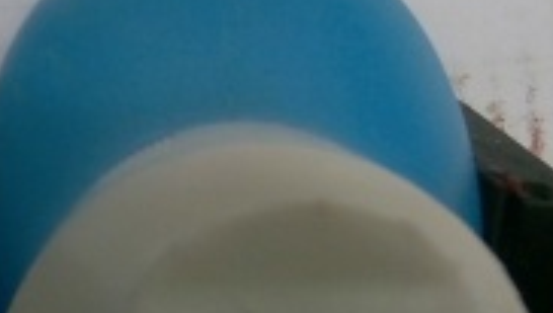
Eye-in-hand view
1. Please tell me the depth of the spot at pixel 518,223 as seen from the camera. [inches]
3.4
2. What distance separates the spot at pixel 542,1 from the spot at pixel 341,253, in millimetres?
222
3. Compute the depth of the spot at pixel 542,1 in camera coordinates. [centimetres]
25.1
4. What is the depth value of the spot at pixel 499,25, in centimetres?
25.0
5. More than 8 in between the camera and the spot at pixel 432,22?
yes
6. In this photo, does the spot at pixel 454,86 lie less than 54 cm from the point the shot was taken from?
yes
